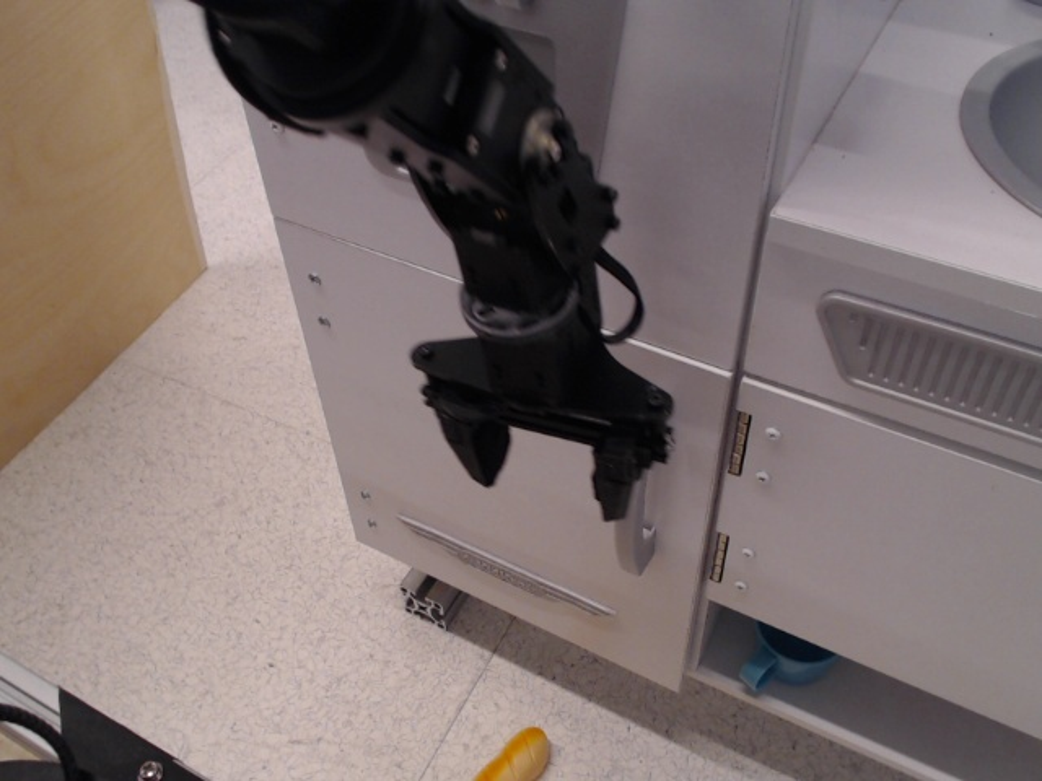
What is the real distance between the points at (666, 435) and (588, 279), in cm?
6.4
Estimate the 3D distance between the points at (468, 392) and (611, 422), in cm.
6.1
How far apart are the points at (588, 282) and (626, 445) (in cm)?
6.0
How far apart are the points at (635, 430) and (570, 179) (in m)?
0.10
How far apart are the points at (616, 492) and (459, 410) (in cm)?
6.8
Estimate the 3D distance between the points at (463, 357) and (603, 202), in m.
0.09
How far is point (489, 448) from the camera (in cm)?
40.9
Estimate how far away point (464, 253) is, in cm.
31.1
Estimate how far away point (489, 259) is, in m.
0.31
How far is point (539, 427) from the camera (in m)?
0.38
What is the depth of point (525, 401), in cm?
35.8
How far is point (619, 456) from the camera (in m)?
0.36
